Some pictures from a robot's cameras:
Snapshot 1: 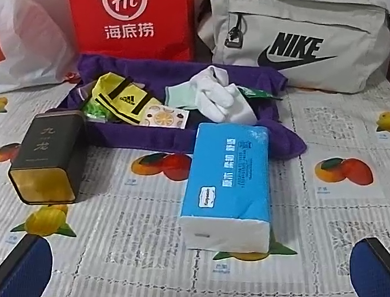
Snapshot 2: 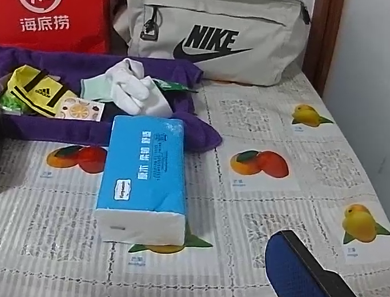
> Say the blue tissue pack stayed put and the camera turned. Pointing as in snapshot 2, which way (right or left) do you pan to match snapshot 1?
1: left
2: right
1
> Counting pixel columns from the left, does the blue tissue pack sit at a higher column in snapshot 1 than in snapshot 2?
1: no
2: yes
2
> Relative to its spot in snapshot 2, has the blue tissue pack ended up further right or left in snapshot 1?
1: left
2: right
2
